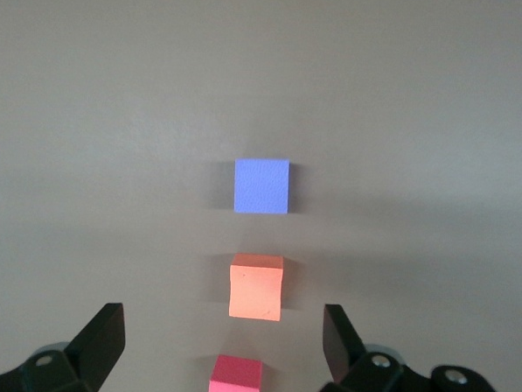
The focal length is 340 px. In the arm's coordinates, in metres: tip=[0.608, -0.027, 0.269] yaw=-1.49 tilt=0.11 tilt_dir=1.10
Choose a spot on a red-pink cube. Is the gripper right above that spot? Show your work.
Red-pink cube: at (235, 378)
Going straight down, the gripper lands at: (258, 236)
Error right in the picture: about -0.028 m
Error up in the picture: about -0.169 m
Picture right, in the arm's axes = (cos(yaw), sin(yaw)) = (cos(-1.49), sin(-1.49)) = (0.081, -0.997)
Picture up, in the arm's axes = (-sin(yaw), cos(yaw)) = (0.997, 0.081)
Move = error right * picture right + error up * picture up = -0.028 * (0.081, -0.997) + (-0.169) * (0.997, 0.081) = (-0.171, 0.014) m
Target = tip + move = (0.608, -0.027) + (-0.171, 0.014) = (0.437, -0.013) m
Distance to move = sqrt((-0.171)^2 + 0.014^2) = 0.172 m
Lined up (within 0.02 m)? 0.172 >= 0.02, so no
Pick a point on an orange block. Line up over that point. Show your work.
Orange block: at (255, 284)
Going straight down, the gripper lands at: (258, 236)
Error right in the picture: about -0.001 m
Error up in the picture: about -0.048 m
Picture right, in the arm's axes = (cos(yaw), sin(yaw)) = (cos(-1.49), sin(-1.49)) = (0.081, -0.997)
Picture up, in the arm's axes = (-sin(yaw), cos(yaw)) = (0.997, 0.081)
Move = error right * picture right + error up * picture up = -0.001 * (0.081, -0.997) + (-0.048) * (0.997, 0.081) = (-0.048, -0.003) m
Target = tip + move = (0.608, -0.027) + (-0.048, -0.003) = (0.560, -0.030) m
Distance to move = sqrt((-0.048)^2 + (-0.003)^2) = 0.048 m
Lined up before moving (within 0.02 m)? 0.048 >= 0.02, so no
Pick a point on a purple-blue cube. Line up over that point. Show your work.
Purple-blue cube: at (261, 185)
Going straight down, the gripper lands at: (258, 236)
Error right in the picture: about 0.008 m
Error up in the picture: about 0.066 m
Picture right, in the arm's axes = (cos(yaw), sin(yaw)) = (cos(-1.49), sin(-1.49)) = (0.081, -0.997)
Picture up, in the arm's axes = (-sin(yaw), cos(yaw)) = (0.997, 0.081)
Move = error right * picture right + error up * picture up = 0.008 * (0.081, -0.997) + 0.066 * (0.997, 0.081) = (0.066, -0.003) m
Target = tip + move = (0.608, -0.027) + (0.066, -0.003) = (0.674, -0.030) m
Distance to move = sqrt(0.066^2 + (-0.003)^2) = 0.066 m
Lined up before moving (within 0.02 m)? 0.066 >= 0.02, so no
